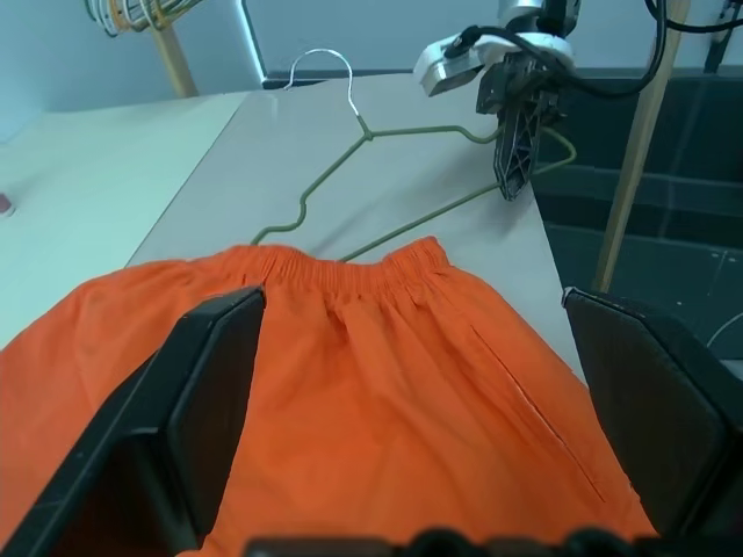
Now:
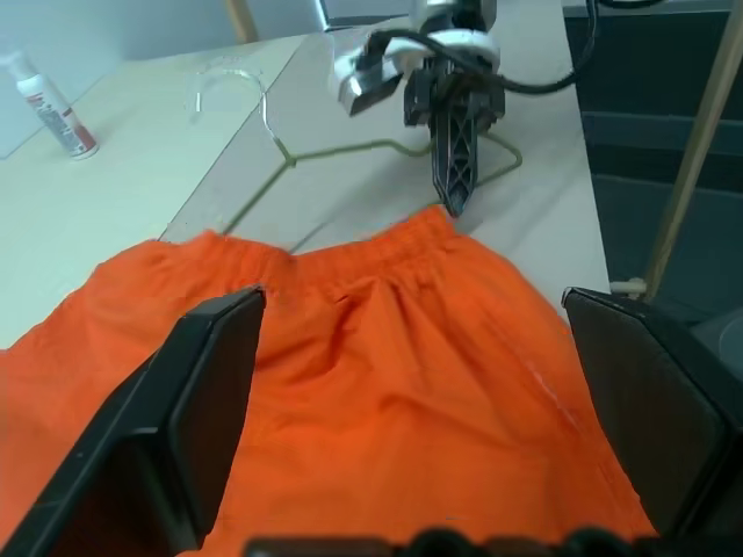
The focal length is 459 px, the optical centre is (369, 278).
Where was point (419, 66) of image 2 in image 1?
moved
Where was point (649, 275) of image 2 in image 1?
hidden
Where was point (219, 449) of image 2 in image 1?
on the gripper
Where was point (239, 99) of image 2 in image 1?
[180, 155]
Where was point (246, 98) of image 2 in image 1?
[187, 154]
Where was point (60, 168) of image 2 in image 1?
out of view
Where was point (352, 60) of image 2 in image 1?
moved
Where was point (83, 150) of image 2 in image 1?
out of view
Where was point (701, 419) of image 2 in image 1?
on the gripper
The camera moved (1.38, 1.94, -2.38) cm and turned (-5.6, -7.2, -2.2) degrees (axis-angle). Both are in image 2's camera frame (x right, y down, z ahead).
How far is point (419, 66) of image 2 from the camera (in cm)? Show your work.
Same point in image 1: it moved, so can't triangulate
Estimated depth ≈ 31.0 cm
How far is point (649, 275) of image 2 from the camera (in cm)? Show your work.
Same point in image 1: hidden, so can't triangulate
Estimated depth ≈ 94.7 cm
